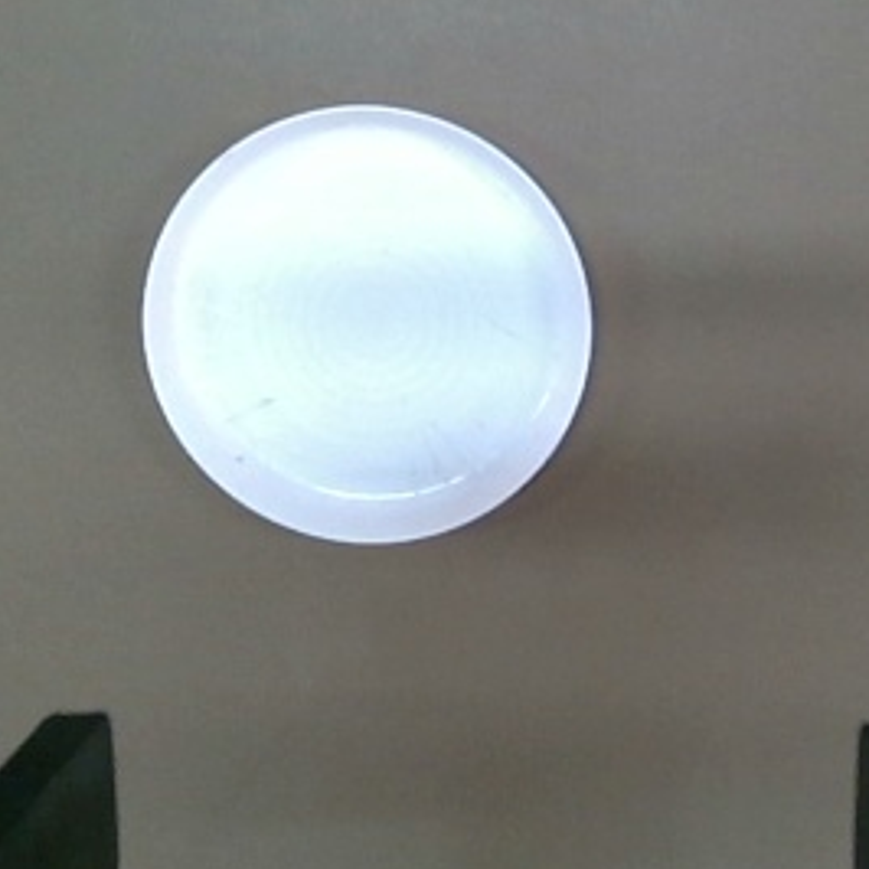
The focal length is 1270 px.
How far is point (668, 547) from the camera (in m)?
0.563
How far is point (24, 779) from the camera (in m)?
0.131
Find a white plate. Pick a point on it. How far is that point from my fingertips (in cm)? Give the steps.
Where the fingertips would meet: pixel (496, 753), depth ≈ 16.4 cm
White plate: pixel (364, 295), depth ≈ 53.8 cm
Ahead = object depth − fingertip depth = 53.8 − 16.4 = 37.4 cm
Right of the fingertips ≈ -8.1 cm
Down from the fingertips ≈ -5.8 cm
Total distance = √(ahead² + right² + down²) = √(37.4² + (-8.1)² + (-5.8)²) = 38.7 cm
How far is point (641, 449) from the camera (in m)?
0.555
